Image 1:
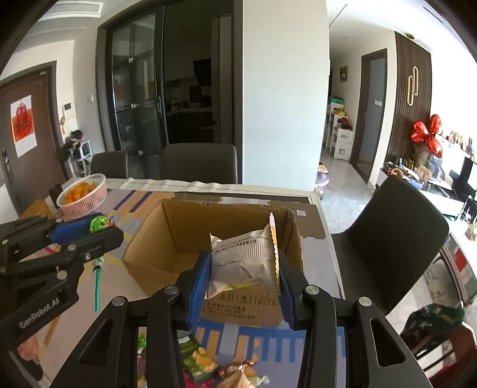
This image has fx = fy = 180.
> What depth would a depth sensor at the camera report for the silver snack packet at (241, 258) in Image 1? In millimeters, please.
100 mm.
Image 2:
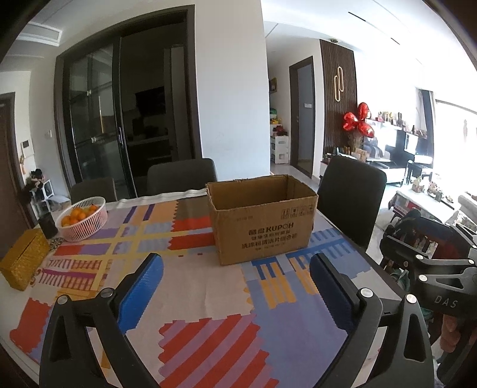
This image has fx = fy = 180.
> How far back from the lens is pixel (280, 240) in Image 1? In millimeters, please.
329 mm.
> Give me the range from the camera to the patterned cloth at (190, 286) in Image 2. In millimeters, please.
355 mm.
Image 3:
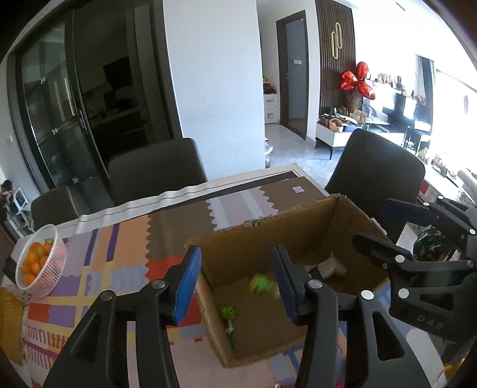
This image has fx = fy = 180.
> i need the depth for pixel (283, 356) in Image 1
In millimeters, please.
216 mm.
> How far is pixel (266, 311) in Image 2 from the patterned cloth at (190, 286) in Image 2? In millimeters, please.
166 mm.
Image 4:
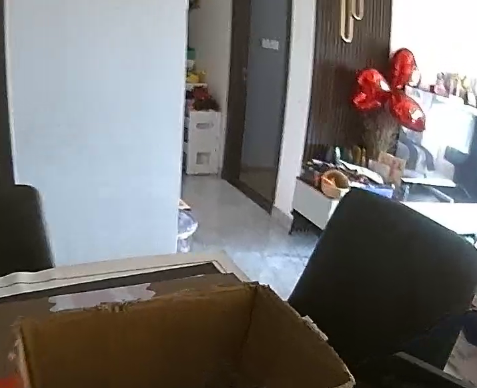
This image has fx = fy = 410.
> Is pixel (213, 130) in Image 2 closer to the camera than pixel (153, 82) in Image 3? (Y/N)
N.
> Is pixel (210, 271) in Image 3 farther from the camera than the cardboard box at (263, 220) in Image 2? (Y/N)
N.
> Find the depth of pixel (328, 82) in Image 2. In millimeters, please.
1947 mm.
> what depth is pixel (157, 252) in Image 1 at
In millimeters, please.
297 mm.
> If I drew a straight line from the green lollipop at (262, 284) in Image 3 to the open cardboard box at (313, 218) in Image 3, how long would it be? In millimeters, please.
134 mm.
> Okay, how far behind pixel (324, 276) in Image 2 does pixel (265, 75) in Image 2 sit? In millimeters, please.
1178 mm.
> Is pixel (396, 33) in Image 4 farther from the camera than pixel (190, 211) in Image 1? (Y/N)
Y.
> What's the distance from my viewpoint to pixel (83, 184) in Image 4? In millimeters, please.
1367 mm.
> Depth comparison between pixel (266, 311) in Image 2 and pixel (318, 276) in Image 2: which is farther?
Pixel (266, 311) in Image 2.
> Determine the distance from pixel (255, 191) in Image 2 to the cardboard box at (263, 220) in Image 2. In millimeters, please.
145 mm.
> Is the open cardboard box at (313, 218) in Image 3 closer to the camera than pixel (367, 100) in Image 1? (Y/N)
Y.
